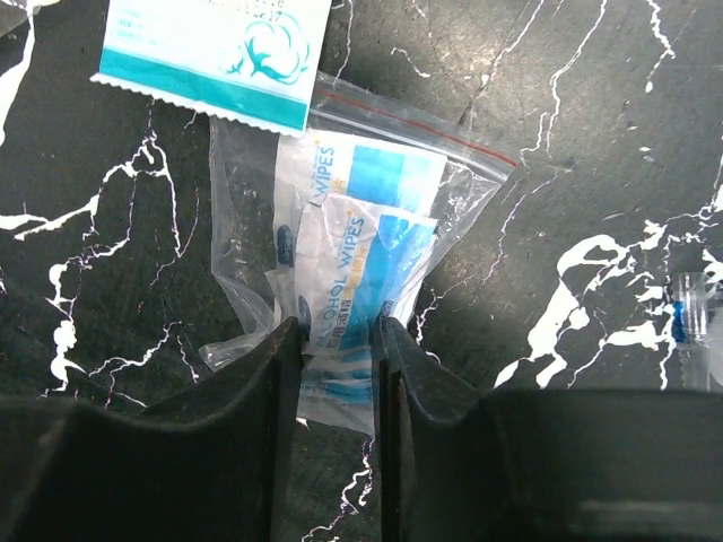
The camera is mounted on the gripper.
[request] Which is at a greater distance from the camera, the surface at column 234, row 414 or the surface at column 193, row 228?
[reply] the surface at column 193, row 228
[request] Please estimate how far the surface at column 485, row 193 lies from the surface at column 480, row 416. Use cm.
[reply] ~11.4 cm
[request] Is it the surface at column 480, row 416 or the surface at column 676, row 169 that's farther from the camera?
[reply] the surface at column 676, row 169
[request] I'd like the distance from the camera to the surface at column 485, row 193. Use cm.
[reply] ~14.2 cm
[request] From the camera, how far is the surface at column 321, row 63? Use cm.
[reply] ~12.9 cm
